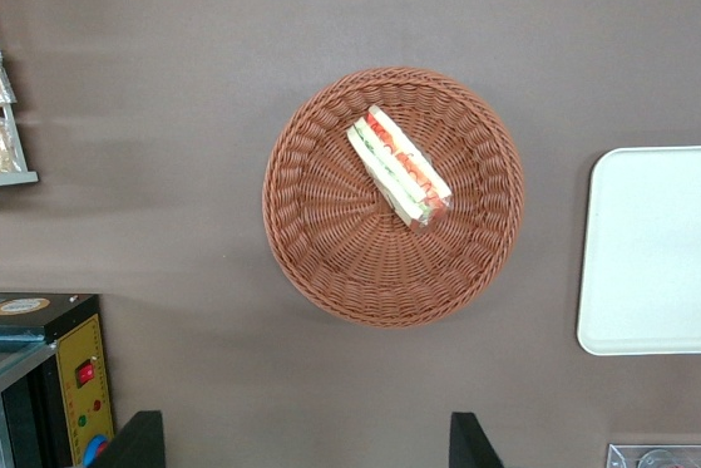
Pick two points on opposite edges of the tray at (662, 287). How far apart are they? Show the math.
True size: about 26.6 cm
Opposite edges: (660, 148), (660, 353)
Apparent size = 353 - 148 = 205 px
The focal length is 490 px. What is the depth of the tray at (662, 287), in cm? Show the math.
Distance = focal length * true size / apparent size = 490 * 26.6 / 205 = 63.6 cm
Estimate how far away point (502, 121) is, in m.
0.578
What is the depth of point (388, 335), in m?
0.645
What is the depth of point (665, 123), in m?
0.574
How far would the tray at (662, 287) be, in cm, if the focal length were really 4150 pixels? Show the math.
Distance = focal length * true size / apparent size = 4150 * 26.6 / 205 = 538.5 cm
